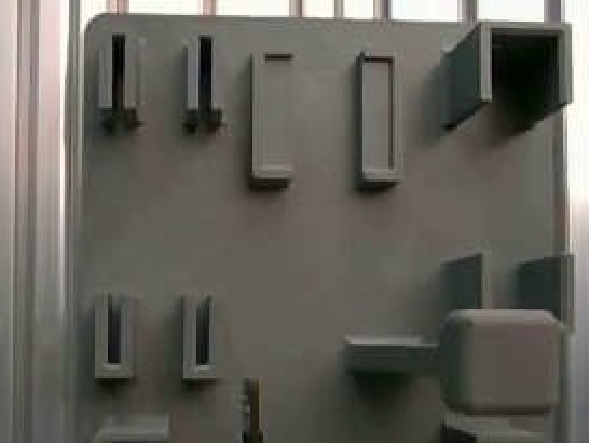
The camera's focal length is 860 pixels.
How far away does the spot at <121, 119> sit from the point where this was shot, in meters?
0.369 meters
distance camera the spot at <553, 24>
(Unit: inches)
14.3 inches
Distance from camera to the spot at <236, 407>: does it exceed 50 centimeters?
No
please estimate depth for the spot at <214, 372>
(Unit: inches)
13.4 inches
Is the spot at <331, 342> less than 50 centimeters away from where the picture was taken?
Yes
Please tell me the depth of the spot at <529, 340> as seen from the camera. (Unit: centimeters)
24.1 centimeters
